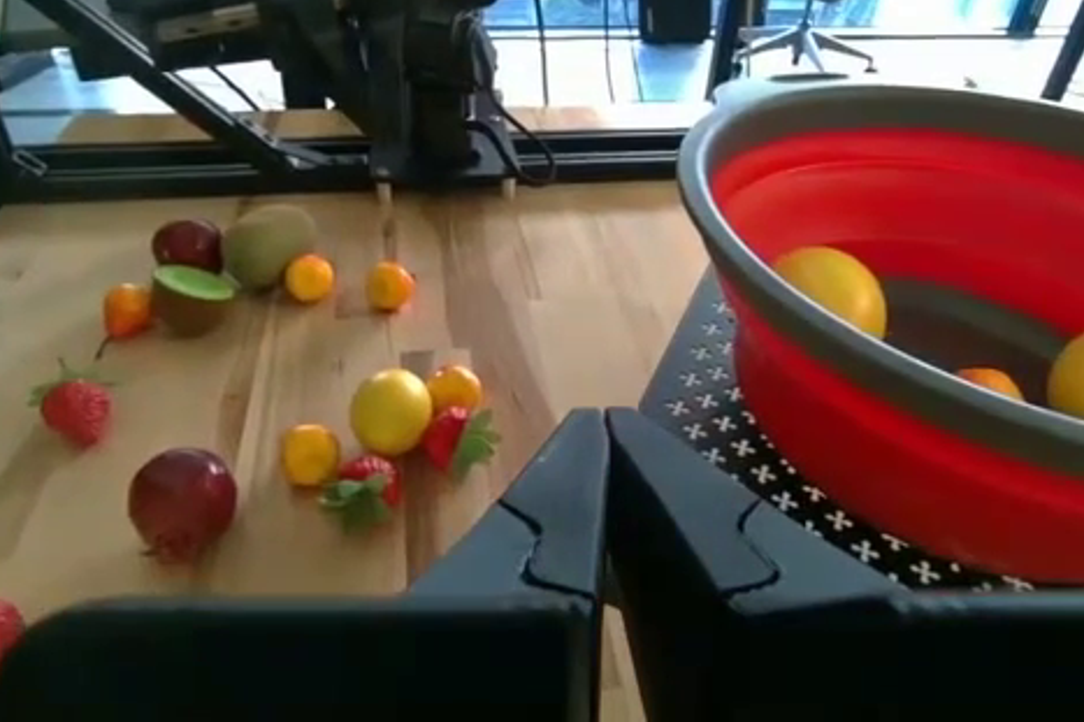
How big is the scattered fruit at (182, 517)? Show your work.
Real size: about 5.2 cm
Opposite edges: (182, 449), (182, 562)
Size in pixels = 562 - 449 = 113 px
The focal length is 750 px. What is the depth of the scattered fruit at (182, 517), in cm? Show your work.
Depth = focal length * real size / size in pixels = 750 * 5.2 / 113 = 34.5 cm
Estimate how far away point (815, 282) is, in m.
0.241
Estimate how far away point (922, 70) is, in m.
3.440
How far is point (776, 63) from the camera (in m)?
3.427
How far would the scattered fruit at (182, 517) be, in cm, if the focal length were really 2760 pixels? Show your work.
Depth = focal length * real size / size in pixels = 2760 * 5.2 / 113 = 127.0 cm
